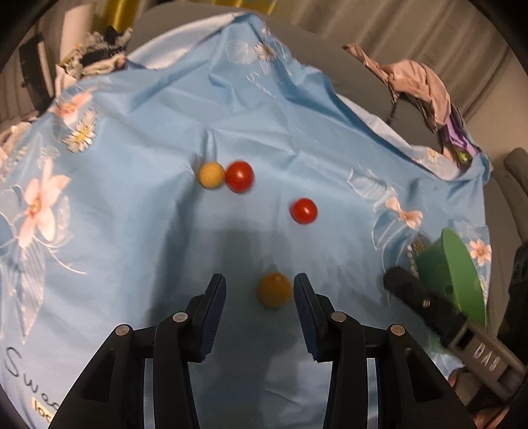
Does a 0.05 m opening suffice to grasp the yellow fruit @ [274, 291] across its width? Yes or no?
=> yes
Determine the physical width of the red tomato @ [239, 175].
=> Around 0.028 m, I'd say.
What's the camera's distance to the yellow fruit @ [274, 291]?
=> Depth: 0.143 m.
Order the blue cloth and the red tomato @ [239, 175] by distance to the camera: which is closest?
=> The nearer one is the blue cloth.
